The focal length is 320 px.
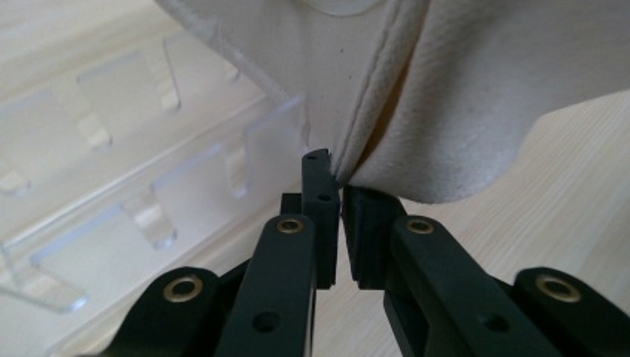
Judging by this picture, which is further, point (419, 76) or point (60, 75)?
point (60, 75)

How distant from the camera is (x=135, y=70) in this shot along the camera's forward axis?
0.486ft

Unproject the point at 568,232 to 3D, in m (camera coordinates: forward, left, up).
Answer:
(0.187, -0.148, -0.032)

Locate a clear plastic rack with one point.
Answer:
(140, 185)

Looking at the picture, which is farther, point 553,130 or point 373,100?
point 553,130

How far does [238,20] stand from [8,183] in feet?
0.42

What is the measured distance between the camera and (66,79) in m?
0.22

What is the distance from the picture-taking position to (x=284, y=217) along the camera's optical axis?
80 millimetres

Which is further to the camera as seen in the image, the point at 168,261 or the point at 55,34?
the point at 55,34

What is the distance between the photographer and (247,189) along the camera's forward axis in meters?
0.16

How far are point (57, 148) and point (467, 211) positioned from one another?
215 millimetres

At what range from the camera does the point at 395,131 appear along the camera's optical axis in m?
0.07

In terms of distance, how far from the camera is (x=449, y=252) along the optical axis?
0.225 ft

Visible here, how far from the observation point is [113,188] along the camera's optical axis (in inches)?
7.09

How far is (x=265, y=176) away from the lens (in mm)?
158

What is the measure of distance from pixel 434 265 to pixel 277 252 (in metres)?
0.03

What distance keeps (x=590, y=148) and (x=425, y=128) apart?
0.22 meters

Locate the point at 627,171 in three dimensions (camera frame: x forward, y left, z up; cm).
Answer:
(21.2, -20.6, 0.5)
